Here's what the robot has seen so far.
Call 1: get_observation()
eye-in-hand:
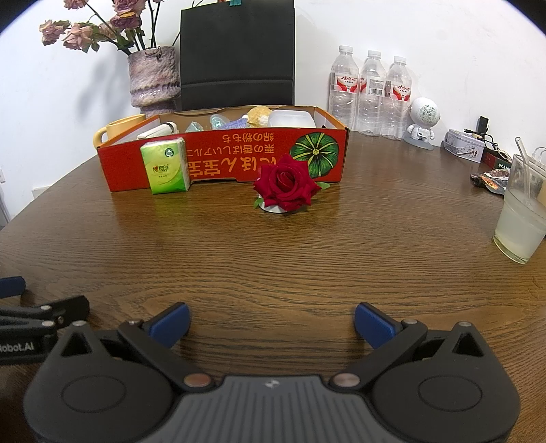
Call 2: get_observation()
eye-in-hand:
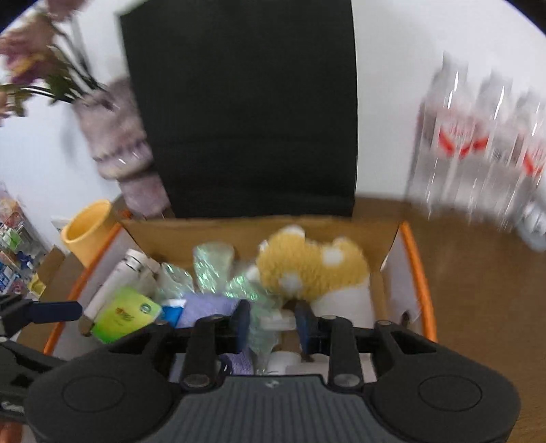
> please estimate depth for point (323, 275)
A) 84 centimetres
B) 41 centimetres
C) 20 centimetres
C) 20 centimetres
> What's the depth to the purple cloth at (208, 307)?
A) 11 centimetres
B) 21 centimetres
B) 21 centimetres
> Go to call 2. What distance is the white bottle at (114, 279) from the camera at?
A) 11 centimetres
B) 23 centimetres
B) 23 centimetres
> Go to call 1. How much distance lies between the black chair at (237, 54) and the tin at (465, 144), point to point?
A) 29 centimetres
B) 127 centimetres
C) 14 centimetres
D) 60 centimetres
D) 60 centimetres
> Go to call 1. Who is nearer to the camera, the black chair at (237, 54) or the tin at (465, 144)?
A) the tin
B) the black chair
B) the black chair
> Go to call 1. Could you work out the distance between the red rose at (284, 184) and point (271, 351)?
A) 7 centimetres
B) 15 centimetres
B) 15 centimetres
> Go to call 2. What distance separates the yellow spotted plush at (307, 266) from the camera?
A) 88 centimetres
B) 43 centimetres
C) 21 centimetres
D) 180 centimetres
C) 21 centimetres
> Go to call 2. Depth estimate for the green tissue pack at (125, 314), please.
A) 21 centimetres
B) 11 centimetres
A) 21 centimetres
